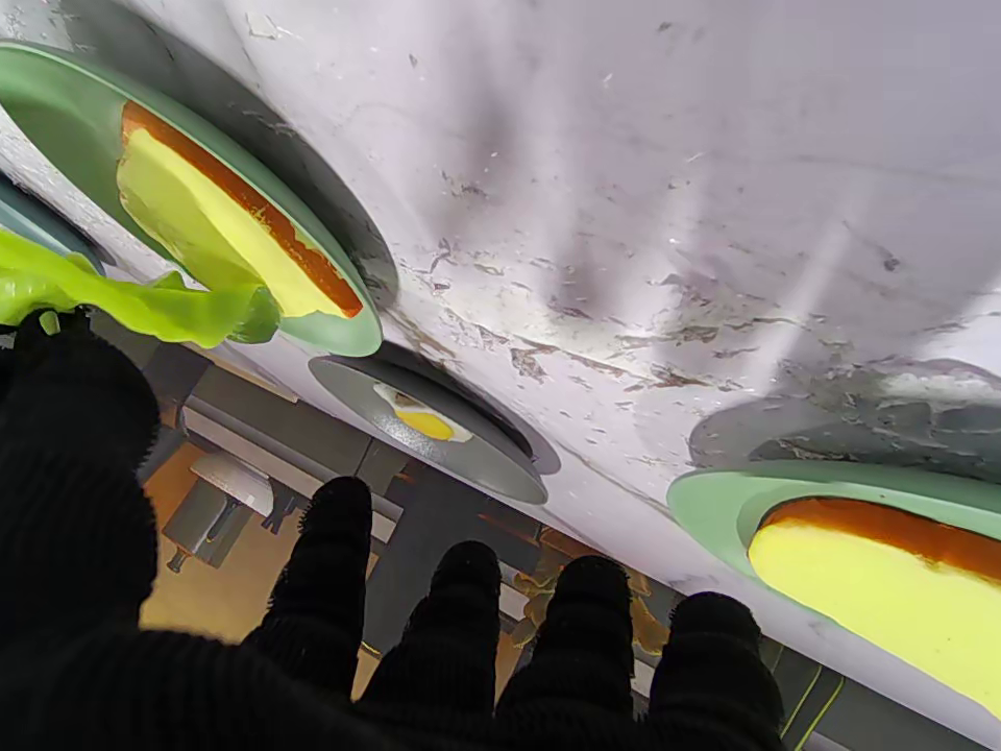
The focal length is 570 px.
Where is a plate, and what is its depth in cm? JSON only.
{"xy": [461, 460], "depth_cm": 42.4}
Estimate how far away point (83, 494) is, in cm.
6.3
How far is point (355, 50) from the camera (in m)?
0.129
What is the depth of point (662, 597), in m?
0.536
